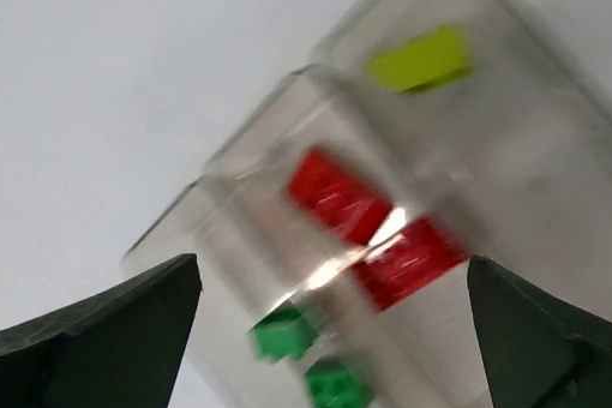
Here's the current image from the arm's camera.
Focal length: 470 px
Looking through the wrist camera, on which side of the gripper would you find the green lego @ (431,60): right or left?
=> right
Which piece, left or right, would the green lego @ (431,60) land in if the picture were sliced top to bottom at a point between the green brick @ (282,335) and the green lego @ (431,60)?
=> right
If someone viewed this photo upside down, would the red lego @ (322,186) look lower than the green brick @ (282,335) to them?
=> yes
